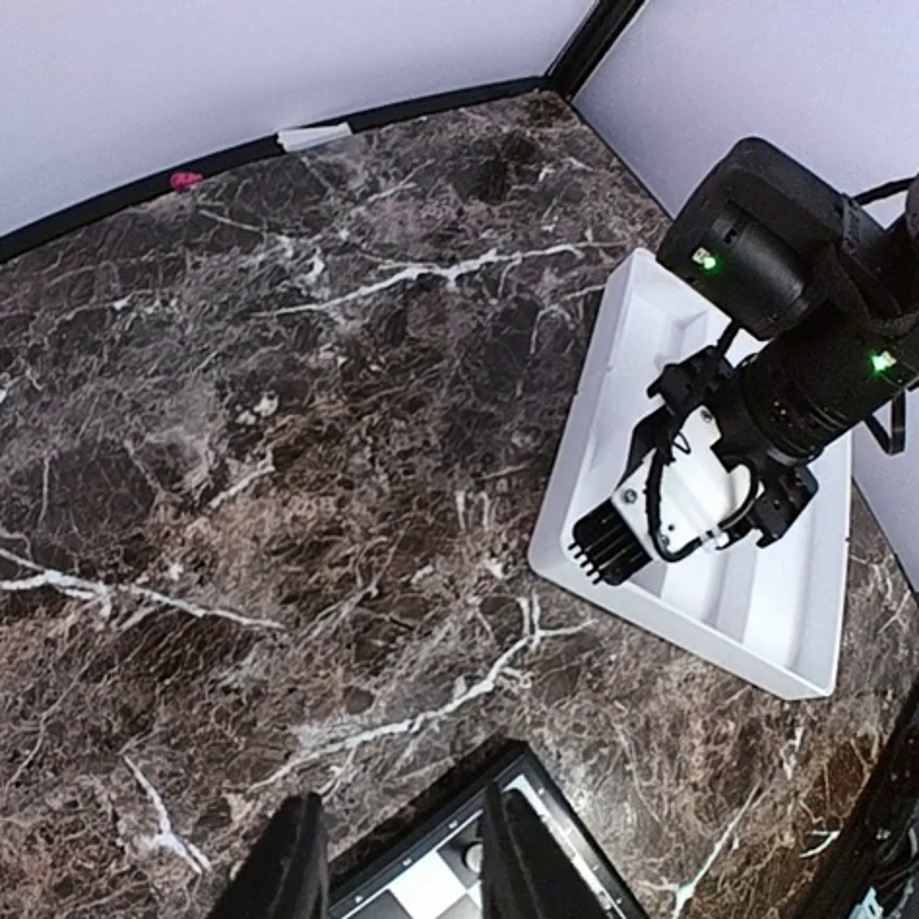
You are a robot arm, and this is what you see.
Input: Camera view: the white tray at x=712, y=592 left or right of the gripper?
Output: right
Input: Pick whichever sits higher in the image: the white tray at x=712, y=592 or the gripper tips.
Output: the white tray at x=712, y=592
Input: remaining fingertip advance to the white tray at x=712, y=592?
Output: roughly 29.9 cm
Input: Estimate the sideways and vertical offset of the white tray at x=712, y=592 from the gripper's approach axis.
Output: 22.8 cm right, 17.0 cm down
